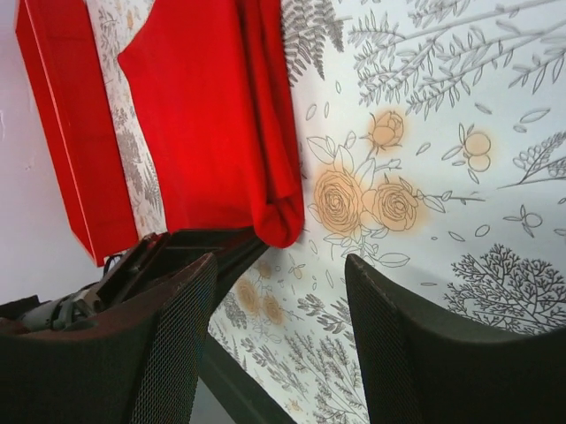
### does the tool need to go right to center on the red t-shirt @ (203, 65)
no

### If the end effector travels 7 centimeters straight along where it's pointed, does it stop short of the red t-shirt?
yes

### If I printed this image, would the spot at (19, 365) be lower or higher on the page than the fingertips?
lower

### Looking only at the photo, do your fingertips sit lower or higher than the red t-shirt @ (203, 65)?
lower

